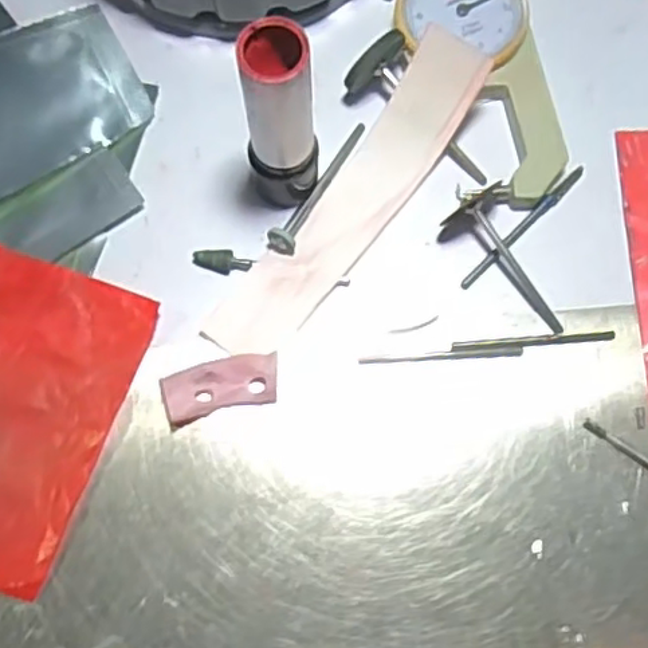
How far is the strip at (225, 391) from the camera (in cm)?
20.4
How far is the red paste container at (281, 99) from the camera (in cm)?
19.4
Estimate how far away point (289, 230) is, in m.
0.213
